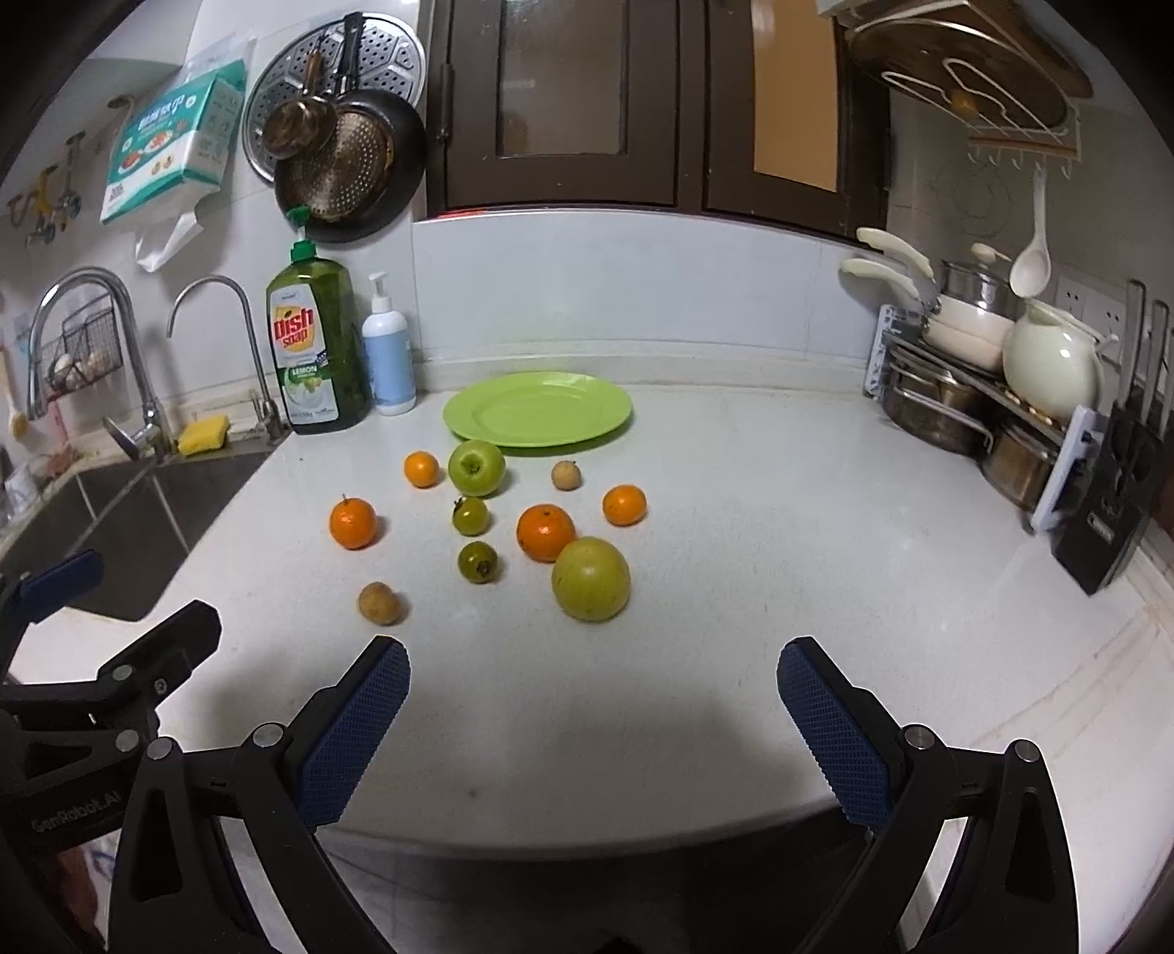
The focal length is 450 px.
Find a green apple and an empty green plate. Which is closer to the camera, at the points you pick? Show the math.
Green apple: pixel (478, 466), depth ≈ 37.4 cm
Empty green plate: pixel (536, 409), depth ≈ 55.0 cm
Comparison: 37.4 < 55.0
Answer: green apple
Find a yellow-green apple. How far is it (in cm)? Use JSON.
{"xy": [591, 578], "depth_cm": 26.4}
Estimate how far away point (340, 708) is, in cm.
7.3
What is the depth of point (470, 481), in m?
0.374
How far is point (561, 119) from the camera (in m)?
0.486
